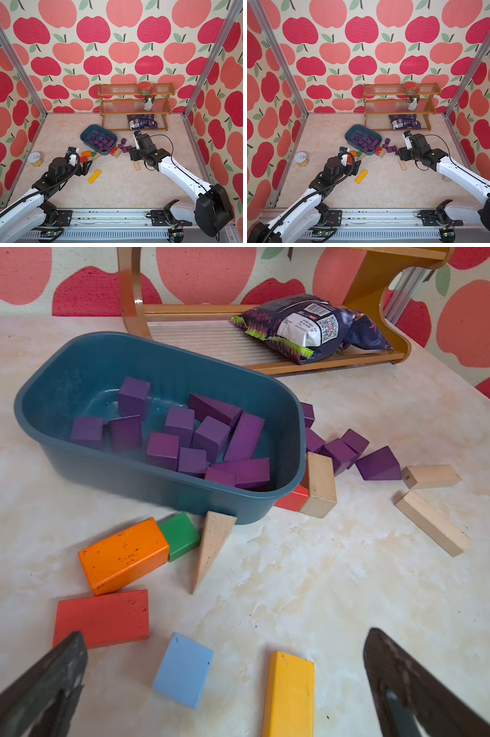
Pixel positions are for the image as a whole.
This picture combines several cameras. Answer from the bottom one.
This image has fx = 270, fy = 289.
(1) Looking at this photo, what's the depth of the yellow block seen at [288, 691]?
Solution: I'd say 0.184 meters.
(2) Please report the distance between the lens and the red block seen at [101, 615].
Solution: 0.188 meters, roughly.
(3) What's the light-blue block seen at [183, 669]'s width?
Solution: Something like 0.029 meters.
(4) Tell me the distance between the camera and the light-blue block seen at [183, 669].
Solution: Somewhere near 0.167 meters.
